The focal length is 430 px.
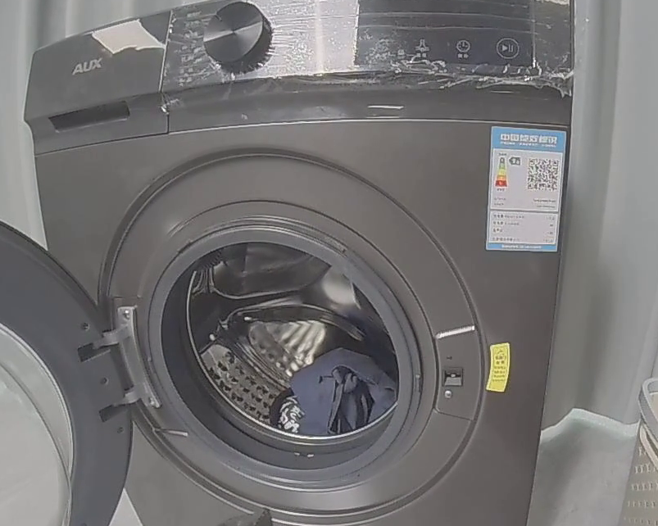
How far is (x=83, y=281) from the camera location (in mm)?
515

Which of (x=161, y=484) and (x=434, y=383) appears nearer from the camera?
(x=434, y=383)

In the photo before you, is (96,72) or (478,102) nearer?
(478,102)

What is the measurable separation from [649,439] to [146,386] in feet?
2.273

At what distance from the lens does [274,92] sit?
0.381 metres

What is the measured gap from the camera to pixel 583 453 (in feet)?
2.744

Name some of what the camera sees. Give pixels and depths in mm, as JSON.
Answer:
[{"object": "dark blue garment", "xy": [341, 395], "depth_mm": 612}, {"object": "washing machine", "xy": [336, 164], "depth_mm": 386}]

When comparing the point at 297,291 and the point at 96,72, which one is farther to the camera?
the point at 297,291

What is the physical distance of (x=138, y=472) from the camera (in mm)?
580

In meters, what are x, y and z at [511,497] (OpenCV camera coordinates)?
(0.204, 0.283, 0.429)

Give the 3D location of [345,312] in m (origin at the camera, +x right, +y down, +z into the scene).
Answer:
(0.027, 0.084, 0.737)

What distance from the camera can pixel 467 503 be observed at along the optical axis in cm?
44.6

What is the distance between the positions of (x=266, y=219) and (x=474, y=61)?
0.240 m

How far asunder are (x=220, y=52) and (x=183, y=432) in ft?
1.456

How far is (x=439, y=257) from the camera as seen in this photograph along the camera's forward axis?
38.4 cm

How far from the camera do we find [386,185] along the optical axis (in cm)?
37.8

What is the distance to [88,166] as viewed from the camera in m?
0.468

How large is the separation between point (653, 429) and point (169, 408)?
2.156 ft
